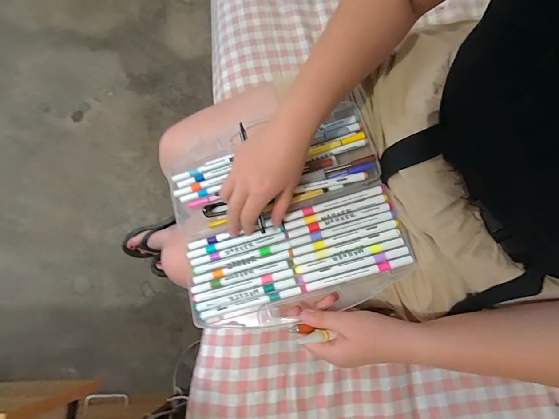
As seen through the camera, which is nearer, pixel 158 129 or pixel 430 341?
pixel 430 341

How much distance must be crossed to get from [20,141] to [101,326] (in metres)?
0.67

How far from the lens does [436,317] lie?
355 millimetres

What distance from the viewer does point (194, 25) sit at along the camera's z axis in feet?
3.63

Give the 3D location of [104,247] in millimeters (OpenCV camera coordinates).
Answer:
(-543, 117, 922)

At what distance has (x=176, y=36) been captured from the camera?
108.6cm

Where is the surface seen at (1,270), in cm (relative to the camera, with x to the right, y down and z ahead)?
(-80.6, 17.6, 85.9)

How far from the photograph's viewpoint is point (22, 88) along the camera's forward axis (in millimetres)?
1095

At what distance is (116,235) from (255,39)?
0.72 metres

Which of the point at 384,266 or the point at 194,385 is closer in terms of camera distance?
the point at 384,266

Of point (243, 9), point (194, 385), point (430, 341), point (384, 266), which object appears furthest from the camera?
point (243, 9)

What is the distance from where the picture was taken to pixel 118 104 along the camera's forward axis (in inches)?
40.80

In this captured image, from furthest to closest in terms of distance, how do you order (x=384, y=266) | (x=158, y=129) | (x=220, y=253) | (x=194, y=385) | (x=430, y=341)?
(x=158, y=129), (x=194, y=385), (x=220, y=253), (x=384, y=266), (x=430, y=341)

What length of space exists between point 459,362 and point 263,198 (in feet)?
0.84

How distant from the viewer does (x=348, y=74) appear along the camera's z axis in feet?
1.05

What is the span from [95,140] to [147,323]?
2.078 ft

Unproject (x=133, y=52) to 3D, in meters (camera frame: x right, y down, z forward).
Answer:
(-0.518, -0.558, 1.057)

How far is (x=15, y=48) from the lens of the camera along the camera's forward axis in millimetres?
1077

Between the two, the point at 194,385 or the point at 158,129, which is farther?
the point at 158,129

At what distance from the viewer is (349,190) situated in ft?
1.25

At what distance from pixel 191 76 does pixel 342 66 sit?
922 millimetres

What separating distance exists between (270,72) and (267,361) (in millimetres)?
490

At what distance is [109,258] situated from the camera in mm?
918
